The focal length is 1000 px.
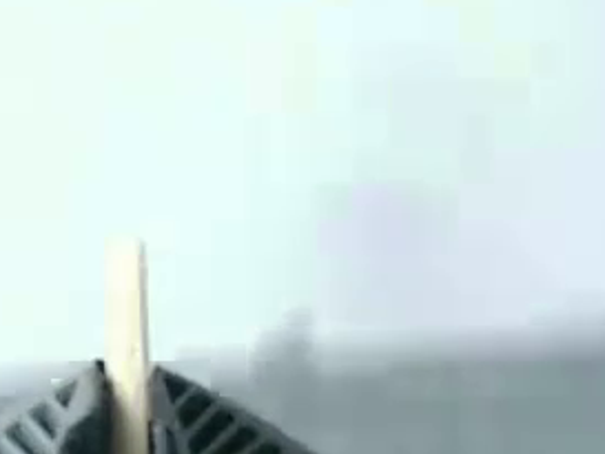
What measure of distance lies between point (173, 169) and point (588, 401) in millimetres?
236

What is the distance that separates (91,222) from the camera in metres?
0.541

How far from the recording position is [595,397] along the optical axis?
1.656 ft

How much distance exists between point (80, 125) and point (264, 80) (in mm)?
97

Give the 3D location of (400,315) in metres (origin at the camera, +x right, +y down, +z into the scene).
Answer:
(0.057, 0.052, 0.597)

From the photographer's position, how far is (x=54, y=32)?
466 mm

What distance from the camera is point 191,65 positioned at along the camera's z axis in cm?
48.2

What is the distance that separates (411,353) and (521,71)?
15.2 cm

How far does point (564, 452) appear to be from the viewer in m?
0.480

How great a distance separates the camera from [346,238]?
21.94 inches

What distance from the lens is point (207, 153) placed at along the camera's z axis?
1.695 ft

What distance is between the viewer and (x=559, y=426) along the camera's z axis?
1.616 feet

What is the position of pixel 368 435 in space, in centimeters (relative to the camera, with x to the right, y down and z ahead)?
(3.2, 10.1, 49.0)

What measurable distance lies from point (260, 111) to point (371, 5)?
0.252 feet

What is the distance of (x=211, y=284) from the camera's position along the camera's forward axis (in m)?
0.573

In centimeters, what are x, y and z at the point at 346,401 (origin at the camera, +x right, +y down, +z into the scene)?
(2.2, 8.8, 50.6)
